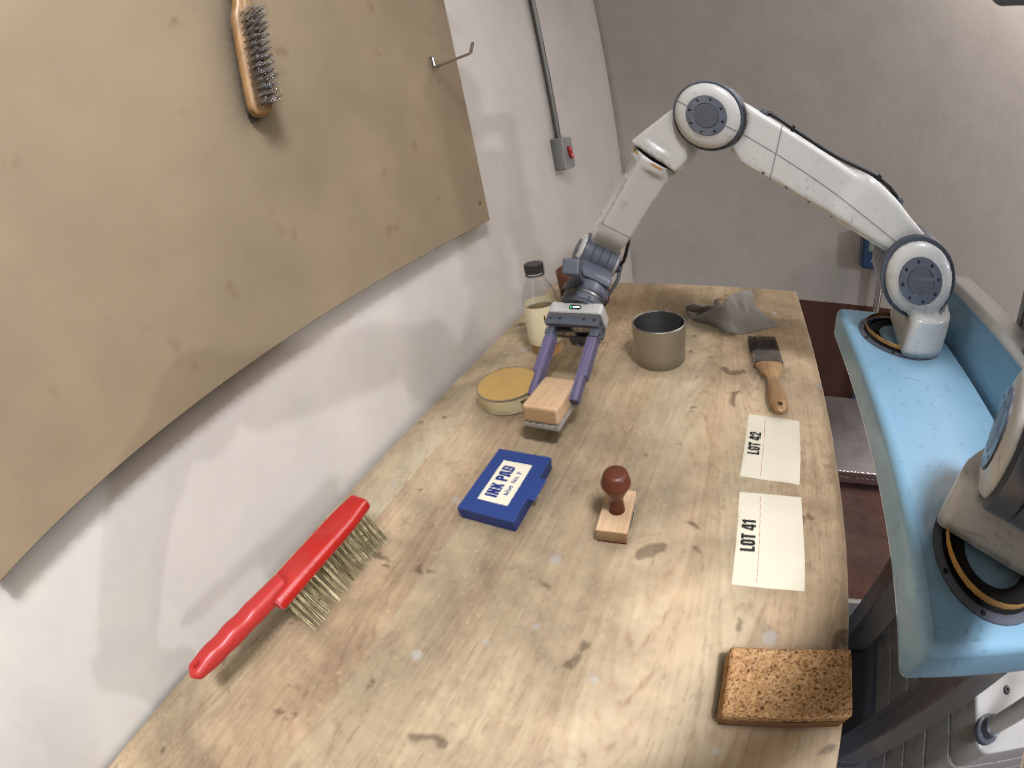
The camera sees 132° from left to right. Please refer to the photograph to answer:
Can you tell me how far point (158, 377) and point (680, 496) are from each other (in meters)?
0.56

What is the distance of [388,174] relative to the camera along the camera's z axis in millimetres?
559

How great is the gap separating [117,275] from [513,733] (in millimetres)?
510

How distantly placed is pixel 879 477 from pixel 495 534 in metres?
0.41

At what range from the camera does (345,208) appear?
503 mm

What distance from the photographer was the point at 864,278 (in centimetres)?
145.9

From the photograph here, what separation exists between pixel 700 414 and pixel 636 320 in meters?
0.21

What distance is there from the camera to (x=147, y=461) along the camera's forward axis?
32.9 centimetres

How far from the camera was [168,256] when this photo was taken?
314 mm

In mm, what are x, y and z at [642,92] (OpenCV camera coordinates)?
(533, -1191, 1499)

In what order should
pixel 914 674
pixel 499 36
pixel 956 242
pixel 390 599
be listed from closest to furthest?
pixel 914 674
pixel 390 599
pixel 499 36
pixel 956 242

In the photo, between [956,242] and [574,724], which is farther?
[956,242]

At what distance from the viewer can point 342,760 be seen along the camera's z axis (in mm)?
268

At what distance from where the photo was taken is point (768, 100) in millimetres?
1287

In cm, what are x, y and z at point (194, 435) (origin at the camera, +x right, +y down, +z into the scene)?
(-32.8, 5.3, 37.8)

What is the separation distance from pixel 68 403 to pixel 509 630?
0.45 meters

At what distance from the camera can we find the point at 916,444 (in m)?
0.30

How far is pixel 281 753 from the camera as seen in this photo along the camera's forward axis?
0.884 feet

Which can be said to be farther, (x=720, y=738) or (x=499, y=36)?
(x=499, y=36)

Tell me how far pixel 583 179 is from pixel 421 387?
38.09 inches

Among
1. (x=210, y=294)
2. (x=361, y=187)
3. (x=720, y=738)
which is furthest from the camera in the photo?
(x=361, y=187)

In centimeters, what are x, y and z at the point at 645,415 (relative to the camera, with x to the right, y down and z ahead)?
(18.9, 4.5, 61.2)

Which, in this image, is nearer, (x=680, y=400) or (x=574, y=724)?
(x=574, y=724)
